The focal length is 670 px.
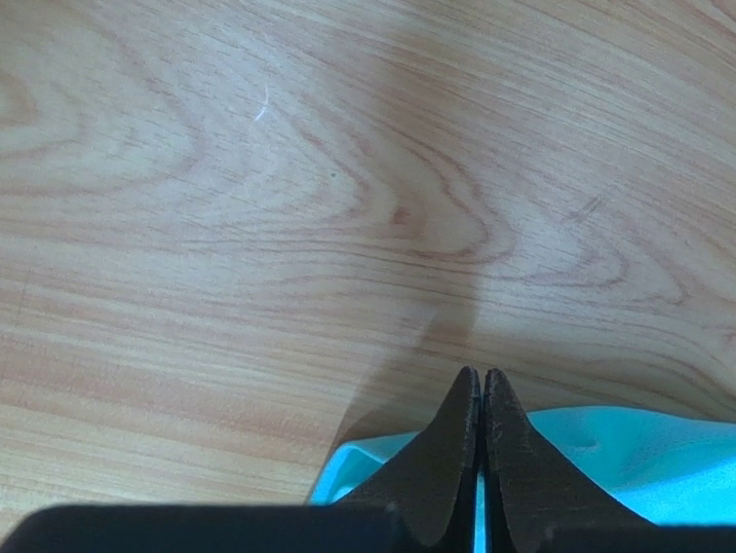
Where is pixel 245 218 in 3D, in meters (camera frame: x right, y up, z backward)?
(-0.026, 0.013, -0.153)

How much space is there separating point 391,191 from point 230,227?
36 mm

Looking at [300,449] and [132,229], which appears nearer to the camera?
[132,229]

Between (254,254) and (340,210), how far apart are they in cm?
2.2

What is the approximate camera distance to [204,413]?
17.7 centimetres

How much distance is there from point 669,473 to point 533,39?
0.381 feet

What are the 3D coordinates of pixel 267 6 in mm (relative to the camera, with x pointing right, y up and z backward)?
(-18, 51, -134)

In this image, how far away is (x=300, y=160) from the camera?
0.15 metres

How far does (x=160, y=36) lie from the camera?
0.452 feet

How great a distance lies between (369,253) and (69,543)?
12.4cm

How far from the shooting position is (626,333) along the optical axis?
16.3 cm

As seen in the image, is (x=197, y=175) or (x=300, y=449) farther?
(x=300, y=449)

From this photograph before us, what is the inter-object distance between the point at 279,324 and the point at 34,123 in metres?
0.06

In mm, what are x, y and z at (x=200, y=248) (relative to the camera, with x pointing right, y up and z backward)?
(-36, 6, -157)

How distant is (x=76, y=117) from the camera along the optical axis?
0.477 feet

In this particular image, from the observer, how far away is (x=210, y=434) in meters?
0.18

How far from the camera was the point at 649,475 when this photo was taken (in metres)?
0.17

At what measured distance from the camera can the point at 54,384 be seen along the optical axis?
0.571 ft

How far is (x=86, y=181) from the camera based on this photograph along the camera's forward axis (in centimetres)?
15.1

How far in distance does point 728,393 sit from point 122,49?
0.548 ft

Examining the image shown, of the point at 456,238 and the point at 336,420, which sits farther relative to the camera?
the point at 336,420
